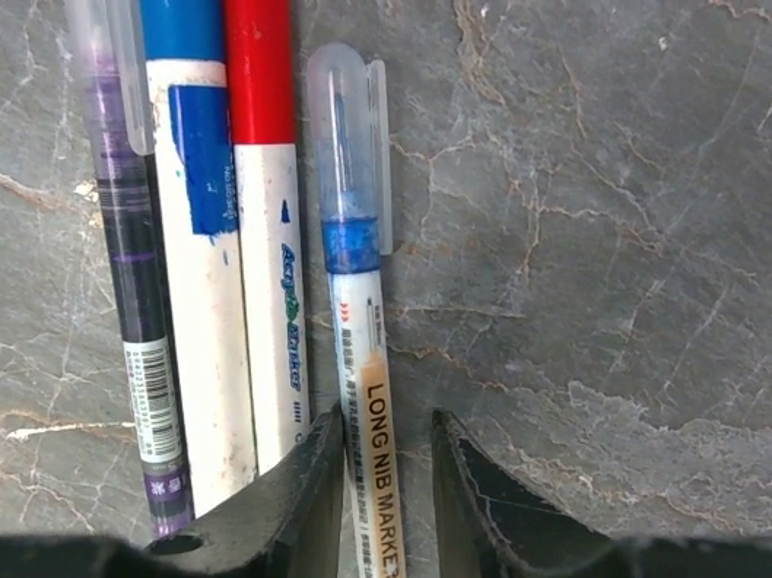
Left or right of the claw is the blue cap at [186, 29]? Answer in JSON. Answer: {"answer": "left"}
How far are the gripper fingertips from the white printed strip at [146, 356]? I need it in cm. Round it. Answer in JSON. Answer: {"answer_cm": 6}
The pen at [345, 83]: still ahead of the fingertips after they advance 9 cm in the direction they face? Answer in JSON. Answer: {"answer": false}
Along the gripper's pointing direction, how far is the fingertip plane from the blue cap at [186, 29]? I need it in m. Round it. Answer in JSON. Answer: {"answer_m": 0.04}
